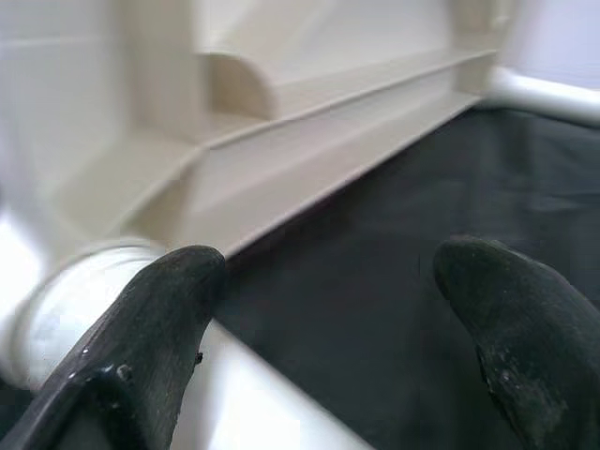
pixel [415, 148] farther than pixel [177, 394] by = 19.3 centimetres
pixel [223, 403] farther than pixel [544, 348] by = 2.2 centimetres
pixel [110, 262] farther than pixel [521, 434] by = 2.8 centimetres
pixel [543, 287] distance to camera = 6.6 centimetres
